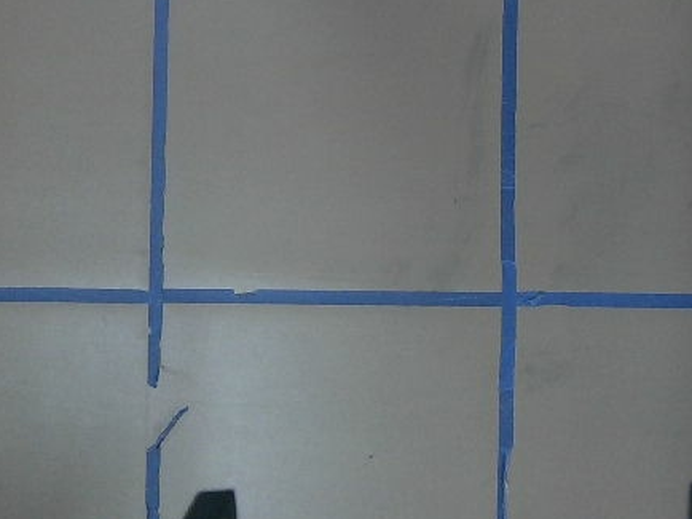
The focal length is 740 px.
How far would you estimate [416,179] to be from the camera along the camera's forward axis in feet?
1.671

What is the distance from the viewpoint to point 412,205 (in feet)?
1.675

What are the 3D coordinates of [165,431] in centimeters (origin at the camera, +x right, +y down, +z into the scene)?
(-12.6, 12.1, 53.7)

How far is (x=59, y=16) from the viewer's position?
53.6 cm

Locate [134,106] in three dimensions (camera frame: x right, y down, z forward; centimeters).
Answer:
(-14.9, -10.9, 53.2)

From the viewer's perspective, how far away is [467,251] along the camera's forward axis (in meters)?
0.507

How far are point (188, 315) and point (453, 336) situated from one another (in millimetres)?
186

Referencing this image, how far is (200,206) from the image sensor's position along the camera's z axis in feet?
1.734

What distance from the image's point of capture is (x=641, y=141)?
49.0 cm

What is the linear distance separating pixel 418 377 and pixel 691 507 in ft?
1.235

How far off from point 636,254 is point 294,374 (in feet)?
0.827

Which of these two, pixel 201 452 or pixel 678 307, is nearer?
pixel 678 307

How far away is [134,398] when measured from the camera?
53.9cm

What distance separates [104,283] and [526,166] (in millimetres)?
308

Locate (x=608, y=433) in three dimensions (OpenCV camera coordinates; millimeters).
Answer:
(180, 120, 499)

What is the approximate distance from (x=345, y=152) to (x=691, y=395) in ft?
0.956

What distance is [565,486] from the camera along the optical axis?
0.504m

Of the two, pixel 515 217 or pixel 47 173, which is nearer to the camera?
pixel 515 217

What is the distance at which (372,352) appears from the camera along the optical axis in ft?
1.697

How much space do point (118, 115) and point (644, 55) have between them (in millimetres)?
370

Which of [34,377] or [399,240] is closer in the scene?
[399,240]
